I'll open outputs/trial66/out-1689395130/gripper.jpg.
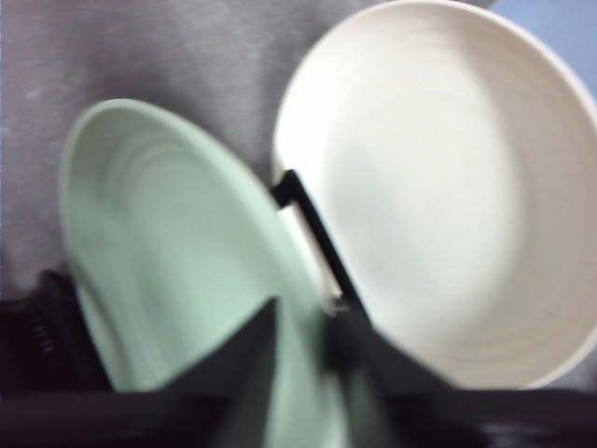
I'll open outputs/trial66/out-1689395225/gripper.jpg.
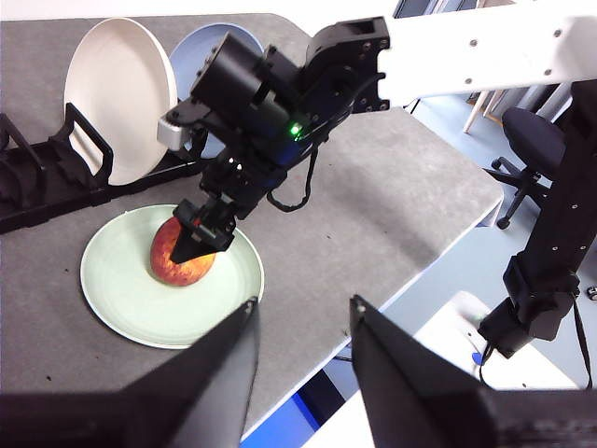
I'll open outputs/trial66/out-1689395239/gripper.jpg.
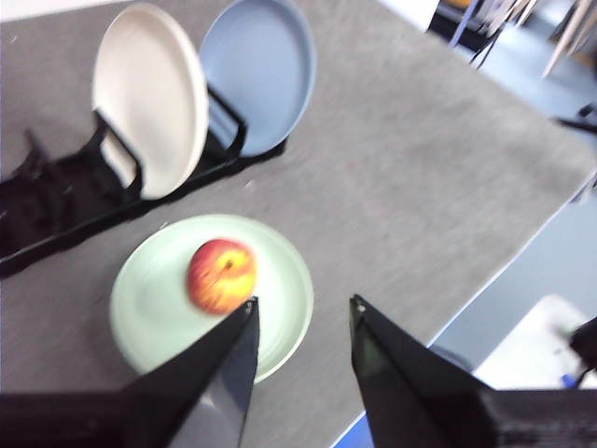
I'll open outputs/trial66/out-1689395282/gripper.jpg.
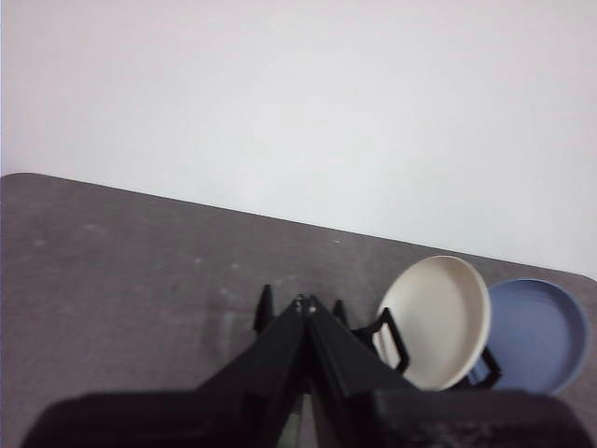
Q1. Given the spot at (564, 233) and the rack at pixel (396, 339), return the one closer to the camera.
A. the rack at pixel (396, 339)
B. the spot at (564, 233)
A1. A. the rack at pixel (396, 339)

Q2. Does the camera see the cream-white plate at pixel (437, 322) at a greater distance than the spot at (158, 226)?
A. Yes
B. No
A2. B. No

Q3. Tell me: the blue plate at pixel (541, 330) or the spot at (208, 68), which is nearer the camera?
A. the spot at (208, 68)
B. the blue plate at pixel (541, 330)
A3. B. the blue plate at pixel (541, 330)

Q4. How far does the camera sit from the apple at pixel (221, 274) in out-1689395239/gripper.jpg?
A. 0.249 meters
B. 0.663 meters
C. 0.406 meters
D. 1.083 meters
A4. C. 0.406 meters

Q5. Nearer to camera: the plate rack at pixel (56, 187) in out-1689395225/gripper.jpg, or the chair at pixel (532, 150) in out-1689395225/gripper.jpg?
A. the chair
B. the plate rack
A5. B. the plate rack

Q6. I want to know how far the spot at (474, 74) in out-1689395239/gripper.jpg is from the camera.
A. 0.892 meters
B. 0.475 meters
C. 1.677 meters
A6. A. 0.892 meters

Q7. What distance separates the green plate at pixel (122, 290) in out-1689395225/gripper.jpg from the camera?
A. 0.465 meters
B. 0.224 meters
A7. A. 0.465 meters

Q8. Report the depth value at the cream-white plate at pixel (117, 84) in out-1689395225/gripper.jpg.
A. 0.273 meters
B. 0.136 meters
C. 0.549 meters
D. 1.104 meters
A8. C. 0.549 meters

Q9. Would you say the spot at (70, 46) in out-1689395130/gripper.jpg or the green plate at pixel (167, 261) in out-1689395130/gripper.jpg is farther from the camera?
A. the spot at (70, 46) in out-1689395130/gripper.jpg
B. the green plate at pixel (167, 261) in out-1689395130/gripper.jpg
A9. A. the spot at (70, 46) in out-1689395130/gripper.jpg

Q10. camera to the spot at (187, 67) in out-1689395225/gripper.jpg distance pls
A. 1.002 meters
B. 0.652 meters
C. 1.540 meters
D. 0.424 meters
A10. B. 0.652 meters

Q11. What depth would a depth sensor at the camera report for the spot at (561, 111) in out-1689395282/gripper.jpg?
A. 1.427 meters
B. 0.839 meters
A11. B. 0.839 meters

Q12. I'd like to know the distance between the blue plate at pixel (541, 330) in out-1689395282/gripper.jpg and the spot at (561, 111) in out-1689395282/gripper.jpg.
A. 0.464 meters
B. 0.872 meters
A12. A. 0.464 meters

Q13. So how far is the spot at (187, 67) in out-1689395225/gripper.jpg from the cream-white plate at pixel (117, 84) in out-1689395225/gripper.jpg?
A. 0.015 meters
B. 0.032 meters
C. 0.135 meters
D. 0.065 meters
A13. C. 0.135 meters

